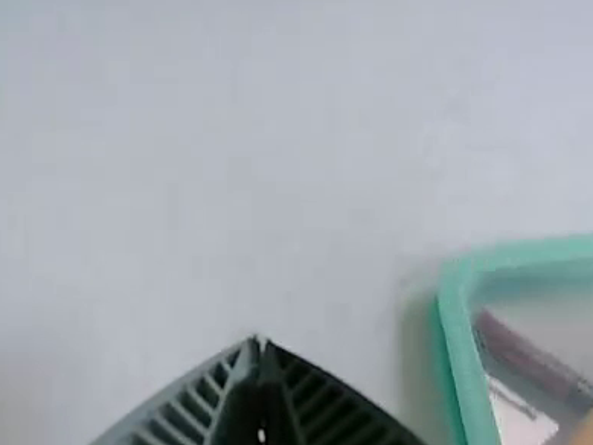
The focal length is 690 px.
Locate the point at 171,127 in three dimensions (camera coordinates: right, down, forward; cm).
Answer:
(-5.6, -4.3, 31.2)

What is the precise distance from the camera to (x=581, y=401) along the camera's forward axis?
0.241 meters

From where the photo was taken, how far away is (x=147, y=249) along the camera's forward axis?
0.927 ft

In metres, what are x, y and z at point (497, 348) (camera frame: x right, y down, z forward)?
(0.074, 0.046, 0.253)

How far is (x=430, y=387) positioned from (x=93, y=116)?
0.191 m

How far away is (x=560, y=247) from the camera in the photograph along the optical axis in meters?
0.271

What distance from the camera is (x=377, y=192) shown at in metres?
0.288

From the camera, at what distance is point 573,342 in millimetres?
251

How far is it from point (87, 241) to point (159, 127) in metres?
0.062

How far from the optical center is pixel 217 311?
26.7 cm

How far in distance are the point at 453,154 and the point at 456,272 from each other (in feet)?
0.181

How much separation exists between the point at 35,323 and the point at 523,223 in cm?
19.7

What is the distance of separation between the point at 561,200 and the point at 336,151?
9.5 centimetres

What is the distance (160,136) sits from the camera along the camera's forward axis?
310mm

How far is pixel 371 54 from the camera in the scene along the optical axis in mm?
326

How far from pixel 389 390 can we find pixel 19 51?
24.2cm

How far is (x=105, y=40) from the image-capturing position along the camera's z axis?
0.341 meters

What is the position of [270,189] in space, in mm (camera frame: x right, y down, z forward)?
(-11, -14, 292)
